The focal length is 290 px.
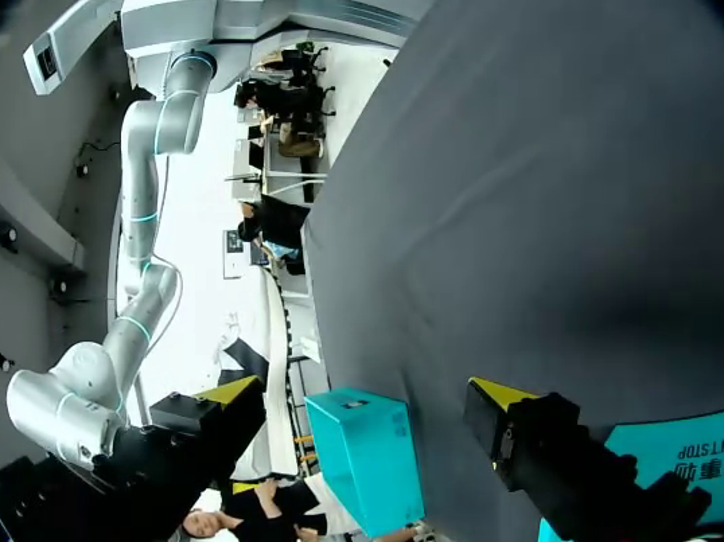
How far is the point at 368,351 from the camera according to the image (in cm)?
66.9

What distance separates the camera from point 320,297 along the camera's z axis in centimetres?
100.5

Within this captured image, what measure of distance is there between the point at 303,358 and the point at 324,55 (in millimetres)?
4015

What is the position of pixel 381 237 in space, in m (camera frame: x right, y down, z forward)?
(0.039, -0.068, 0.572)

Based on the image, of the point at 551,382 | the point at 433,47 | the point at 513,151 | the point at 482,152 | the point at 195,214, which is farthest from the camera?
the point at 195,214

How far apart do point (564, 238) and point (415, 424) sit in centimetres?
43.2

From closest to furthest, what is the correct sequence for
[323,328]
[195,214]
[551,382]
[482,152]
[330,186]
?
[551,382] → [482,152] → [330,186] → [323,328] → [195,214]

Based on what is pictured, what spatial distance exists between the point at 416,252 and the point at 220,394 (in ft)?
1.367

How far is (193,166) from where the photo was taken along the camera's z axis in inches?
124.76

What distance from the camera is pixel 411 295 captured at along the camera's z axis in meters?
0.487

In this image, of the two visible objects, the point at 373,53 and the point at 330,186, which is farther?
the point at 373,53

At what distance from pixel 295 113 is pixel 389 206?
9.876 ft

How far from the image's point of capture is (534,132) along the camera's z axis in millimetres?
238

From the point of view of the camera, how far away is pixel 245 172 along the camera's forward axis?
3.214 meters

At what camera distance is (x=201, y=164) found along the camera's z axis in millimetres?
3219

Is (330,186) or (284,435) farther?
(330,186)

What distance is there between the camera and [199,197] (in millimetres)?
3117

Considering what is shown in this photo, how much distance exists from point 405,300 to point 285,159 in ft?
11.386

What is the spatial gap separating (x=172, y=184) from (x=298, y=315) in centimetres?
240.6

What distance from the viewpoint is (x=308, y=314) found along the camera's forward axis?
3.274 m

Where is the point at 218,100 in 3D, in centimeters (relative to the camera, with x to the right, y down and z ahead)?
(-227.0, -271.2, 349.0)

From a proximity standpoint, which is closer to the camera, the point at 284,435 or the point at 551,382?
the point at 551,382

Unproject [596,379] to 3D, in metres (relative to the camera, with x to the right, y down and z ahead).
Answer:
(0.226, 0.104, 0.189)
